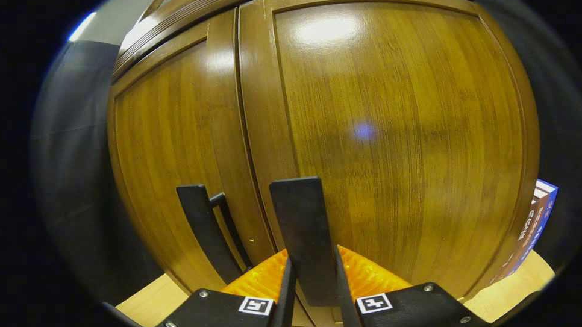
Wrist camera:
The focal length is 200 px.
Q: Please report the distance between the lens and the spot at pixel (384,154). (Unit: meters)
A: It's 0.128 m away.
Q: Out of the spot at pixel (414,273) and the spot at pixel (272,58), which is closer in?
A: The spot at pixel (272,58) is closest.
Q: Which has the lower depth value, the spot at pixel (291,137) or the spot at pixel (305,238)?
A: The spot at pixel (305,238) is in front.
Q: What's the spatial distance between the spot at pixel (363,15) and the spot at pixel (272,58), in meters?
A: I get 0.088 m.
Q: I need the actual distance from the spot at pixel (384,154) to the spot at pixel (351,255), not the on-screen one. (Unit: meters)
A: 0.087 m
